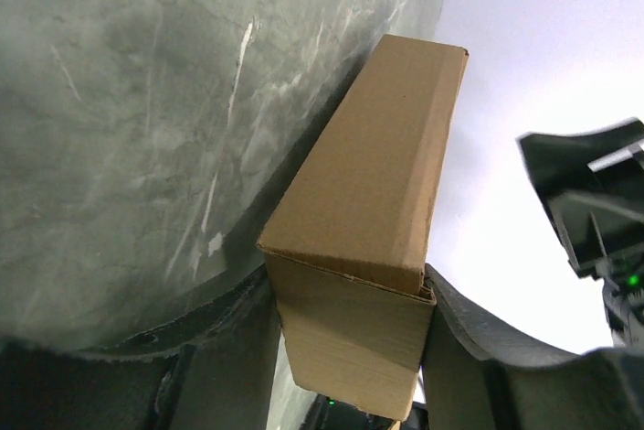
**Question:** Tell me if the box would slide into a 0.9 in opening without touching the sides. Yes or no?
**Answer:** No

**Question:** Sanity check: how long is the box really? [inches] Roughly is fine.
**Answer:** Maybe 7 in.

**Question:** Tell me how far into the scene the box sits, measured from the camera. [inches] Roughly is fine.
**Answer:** Approximately 5 in.

